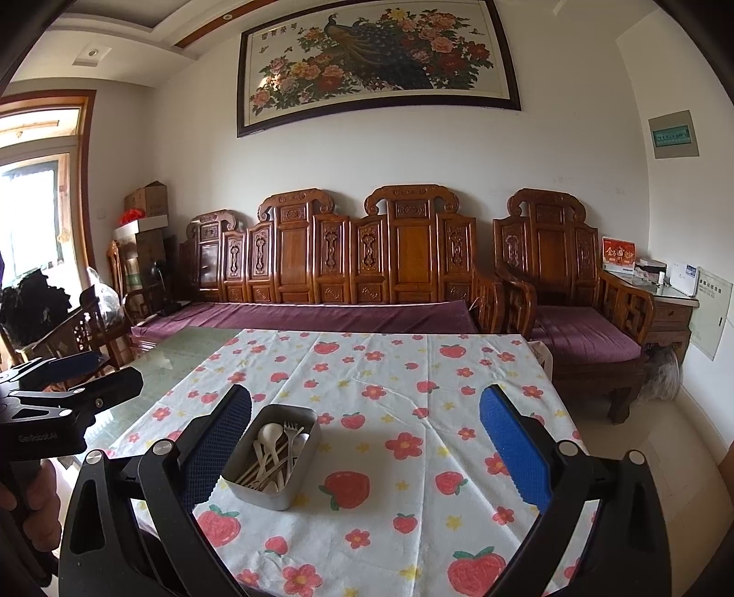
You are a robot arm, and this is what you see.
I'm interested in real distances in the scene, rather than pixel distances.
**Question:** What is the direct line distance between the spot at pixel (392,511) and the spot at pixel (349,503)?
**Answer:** Approximately 6.9 cm

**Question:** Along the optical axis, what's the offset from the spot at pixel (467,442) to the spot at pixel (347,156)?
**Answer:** Approximately 101.4 cm

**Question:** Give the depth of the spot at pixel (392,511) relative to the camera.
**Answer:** Approximately 34.6 cm

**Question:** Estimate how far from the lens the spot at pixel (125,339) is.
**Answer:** Approximately 143.8 cm

